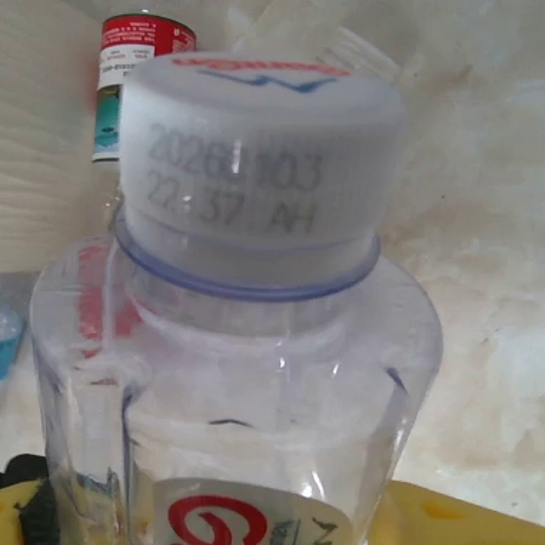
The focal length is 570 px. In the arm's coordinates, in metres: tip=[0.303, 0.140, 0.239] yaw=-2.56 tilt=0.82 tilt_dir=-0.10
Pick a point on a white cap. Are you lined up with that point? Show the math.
White cap: at (253, 150)
Where the gripper would land, going straight down: (515, 379)
Offset right in the picture ≈ 0.020 m (measured parallel to the ground, though from here the point appears left of the landing spot)
Offset up in the picture ≈ 0.053 m
Picture right, in the arm's axes = (cos(yaw), sin(yaw)) = (cos(-2.56), sin(-2.56)) = (-0.836, -0.549)
Picture up, in the arm's axes = (-sin(yaw), cos(yaw)) = (0.549, -0.836)
Move = offset right × picture right + offset up × picture up = 0.020 × (-0.836, -0.549) + 0.053 × (0.549, -0.836) = (0.012, -0.055) m
Target = tip + move = (0.303, 0.140) + (0.012, -0.055) = (0.315, 0.085) m
Distance to move = √(0.012² + (-0.055)²) = 0.056 m
Lined up (within 0.02 m)? 0.056 ≥ 0.02, so no
